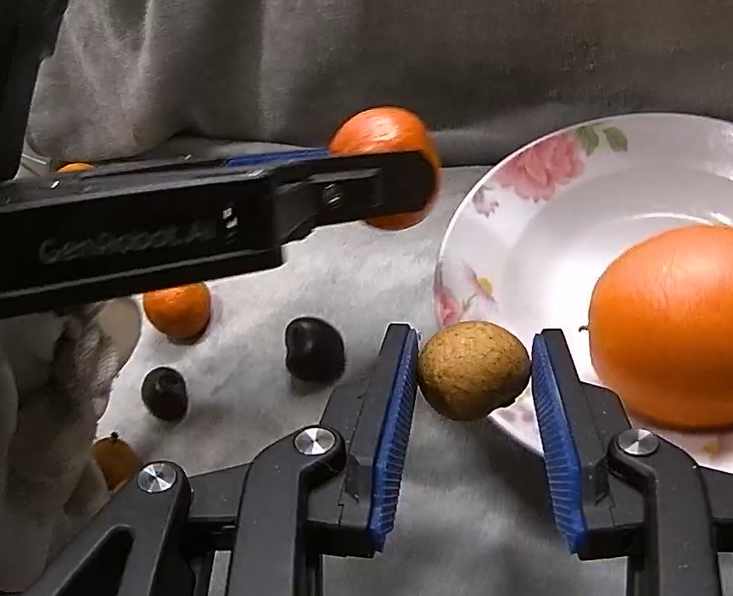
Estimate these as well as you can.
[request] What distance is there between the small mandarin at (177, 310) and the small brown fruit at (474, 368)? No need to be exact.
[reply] approx. 18 centimetres
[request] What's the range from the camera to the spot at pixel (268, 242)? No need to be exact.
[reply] approx. 10 centimetres
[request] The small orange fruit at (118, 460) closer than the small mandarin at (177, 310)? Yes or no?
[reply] yes
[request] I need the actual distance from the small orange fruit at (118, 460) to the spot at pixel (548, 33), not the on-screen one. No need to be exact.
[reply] approx. 28 centimetres
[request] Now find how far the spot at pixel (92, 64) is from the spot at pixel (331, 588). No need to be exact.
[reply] approx. 41 centimetres
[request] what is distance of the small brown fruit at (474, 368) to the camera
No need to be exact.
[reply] approx. 11 centimetres
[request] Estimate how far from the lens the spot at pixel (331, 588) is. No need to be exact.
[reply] approx. 16 centimetres
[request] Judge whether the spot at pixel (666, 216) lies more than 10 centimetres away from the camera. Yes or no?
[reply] yes
